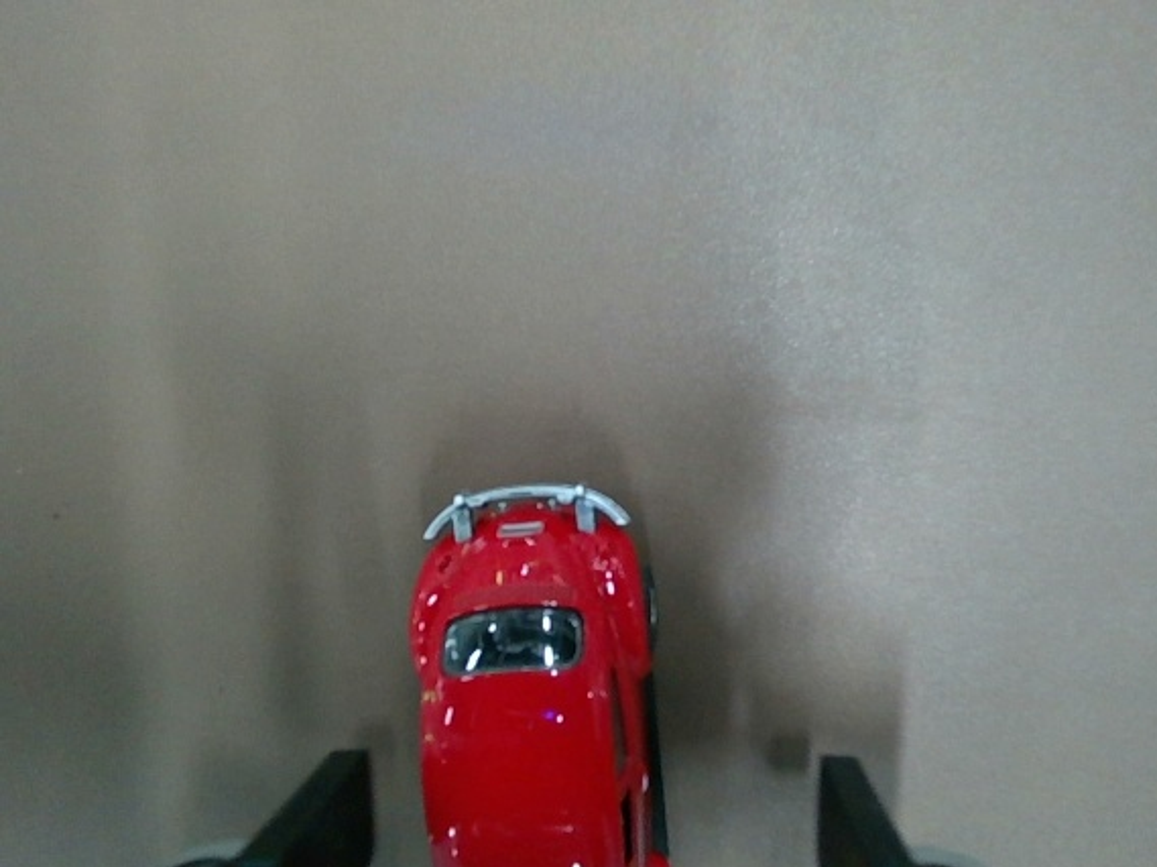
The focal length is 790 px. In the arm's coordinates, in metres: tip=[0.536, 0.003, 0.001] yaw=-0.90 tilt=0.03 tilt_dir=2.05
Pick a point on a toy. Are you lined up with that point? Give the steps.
Toy: at (533, 754)
Spot straight below the gripper: (603, 778)
Error right in the image ~ -0.008 m
Error up in the image ~ 0.020 m
Image right, in the arm's axes = (cos(yaw), sin(yaw)) = (cos(-0.90), sin(-0.90)) = (0.622, -0.783)
Image up, in the arm's axes = (-sin(yaw), cos(yaw)) = (0.783, 0.622)
Move = error right * image right + error up * image up = -0.008 * (0.622, -0.783) + 0.020 * (0.783, 0.622) = (0.011, 0.019) m
Goal = tip + move = (0.536, 0.003) + (0.011, 0.019) = (0.547, 0.022) m
Length of the move = sqrt(0.011**2 + 0.019**2) = 0.022 m
Lined up (within 0.02 m)? 0.022 >= 0.02, so no
